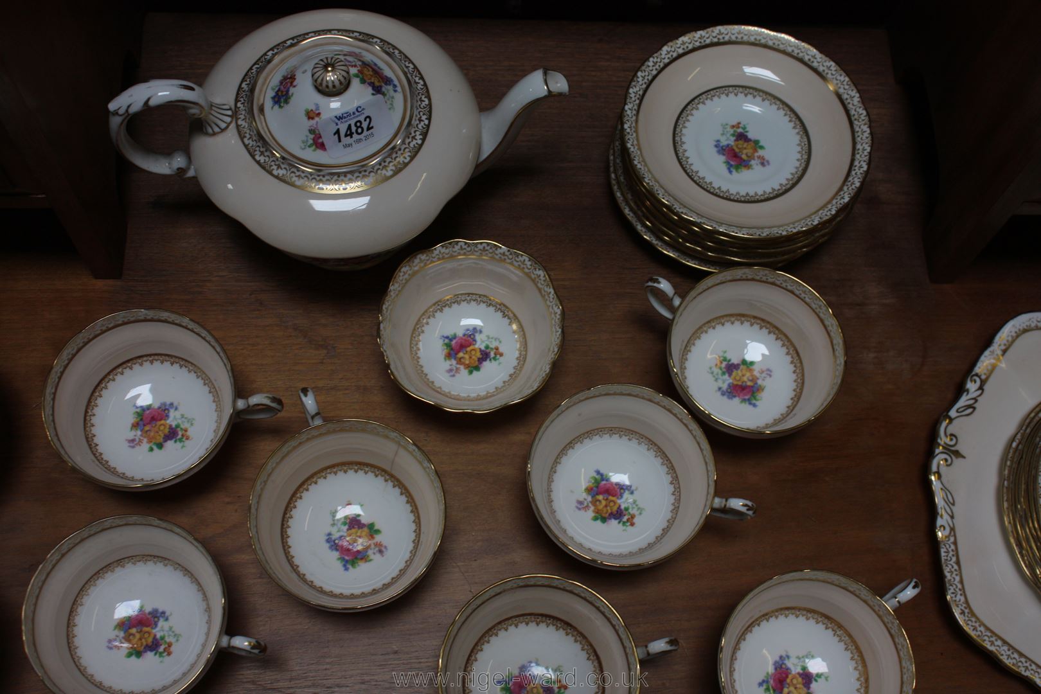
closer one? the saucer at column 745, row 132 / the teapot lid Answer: the teapot lid
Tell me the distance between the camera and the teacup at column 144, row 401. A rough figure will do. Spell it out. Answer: six hundred seventy-five millimetres
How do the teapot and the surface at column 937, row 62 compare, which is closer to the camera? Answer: the teapot
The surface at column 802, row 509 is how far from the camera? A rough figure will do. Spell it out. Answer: six hundred sixty-six millimetres
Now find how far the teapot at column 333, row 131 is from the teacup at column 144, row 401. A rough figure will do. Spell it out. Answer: one hundred eighty-five millimetres
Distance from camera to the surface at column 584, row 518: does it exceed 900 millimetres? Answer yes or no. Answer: no
